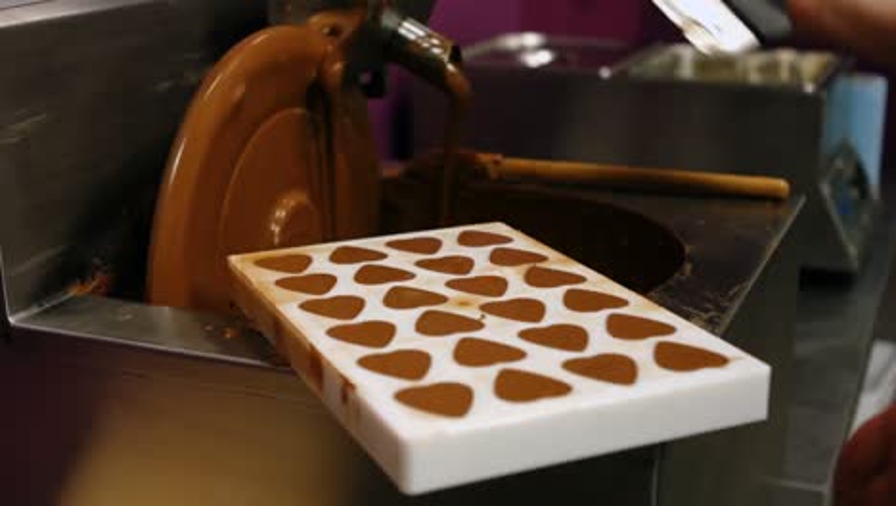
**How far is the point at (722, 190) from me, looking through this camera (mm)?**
Looks like 1346 mm.

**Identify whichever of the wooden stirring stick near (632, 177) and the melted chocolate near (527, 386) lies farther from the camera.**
It would be the wooden stirring stick.

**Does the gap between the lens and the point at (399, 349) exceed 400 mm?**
Yes

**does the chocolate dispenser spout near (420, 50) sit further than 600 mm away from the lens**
Yes

